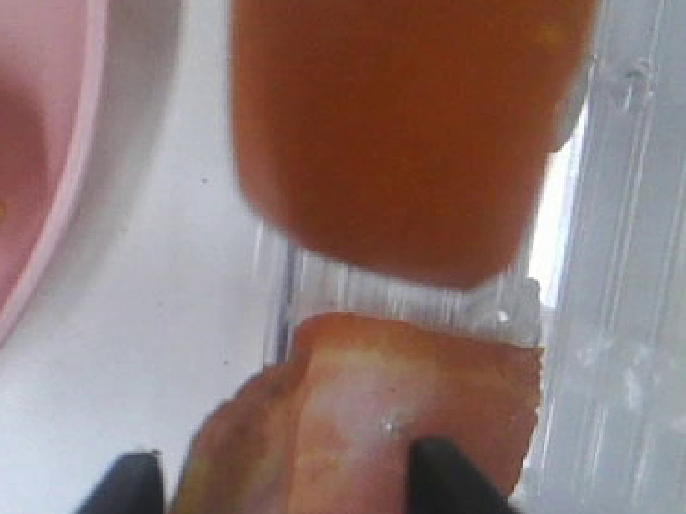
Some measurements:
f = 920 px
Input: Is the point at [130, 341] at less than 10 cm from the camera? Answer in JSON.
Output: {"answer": false}
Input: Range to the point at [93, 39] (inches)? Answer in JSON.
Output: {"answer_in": 5.6}
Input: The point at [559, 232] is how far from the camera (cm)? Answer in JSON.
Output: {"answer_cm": 20.0}
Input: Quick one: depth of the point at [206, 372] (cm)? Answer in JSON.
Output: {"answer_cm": 19.3}
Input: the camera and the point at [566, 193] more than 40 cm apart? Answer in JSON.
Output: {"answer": false}
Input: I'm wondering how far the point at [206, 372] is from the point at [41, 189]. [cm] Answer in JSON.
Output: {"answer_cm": 5.6}
